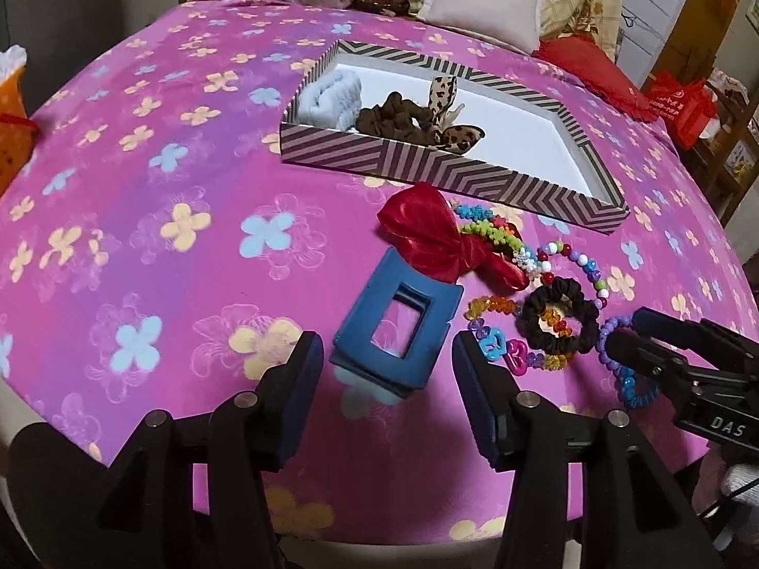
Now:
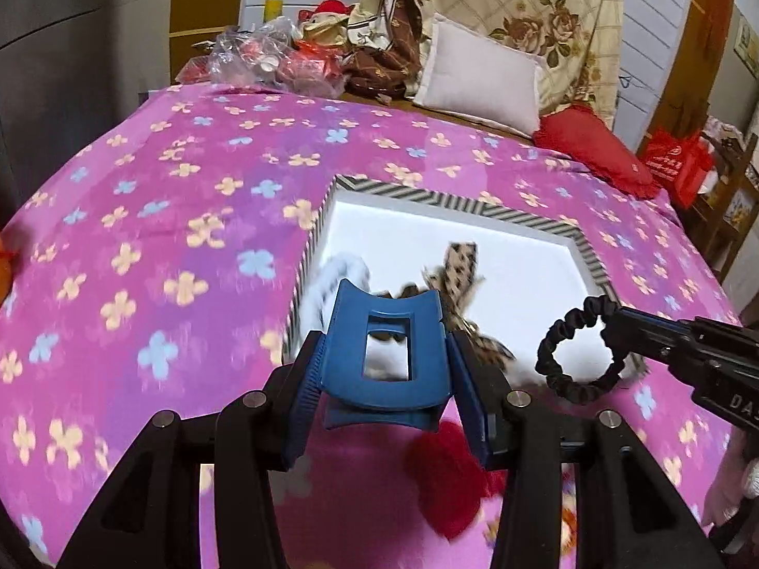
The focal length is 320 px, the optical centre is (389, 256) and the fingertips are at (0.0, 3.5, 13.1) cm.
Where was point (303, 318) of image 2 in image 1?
[303, 100]
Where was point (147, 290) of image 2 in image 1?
[165, 122]
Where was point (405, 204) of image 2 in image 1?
[399, 66]
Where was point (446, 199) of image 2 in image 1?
[435, 62]
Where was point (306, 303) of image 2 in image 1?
[306, 93]
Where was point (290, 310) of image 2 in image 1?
[291, 99]
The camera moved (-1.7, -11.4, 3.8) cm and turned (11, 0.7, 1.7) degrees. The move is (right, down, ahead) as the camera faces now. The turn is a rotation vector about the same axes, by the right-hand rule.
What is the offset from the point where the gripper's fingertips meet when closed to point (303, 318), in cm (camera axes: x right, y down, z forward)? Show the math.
In image 1: (303, 100)
Lens distortion: too large to triangulate
Estimated depth ≈ 19.7 cm
Right of the camera ≈ -5.5 cm
Down from the camera ≈ 4.0 cm
Offset = (right, down, depth) - fingertips = (-5.5, 4.0, 19.7) - (0.0, 3.5, 13.1) = (-5.5, 0.5, 6.6) cm
Would closing now pinch that exact spot? no
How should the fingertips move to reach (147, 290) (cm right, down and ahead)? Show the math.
In image 1: (165, 122)
Lens distortion: too large to triangulate
Estimated depth ≈ 22.7 cm
Right of the camera ≈ -21.8 cm
Down from the camera ≈ 3.1 cm
Offset = (right, down, depth) - fingertips = (-21.8, 3.1, 22.7) - (0.0, 3.5, 13.1) = (-21.8, -0.4, 9.6) cm
Would closing now pinch that exact spot? no
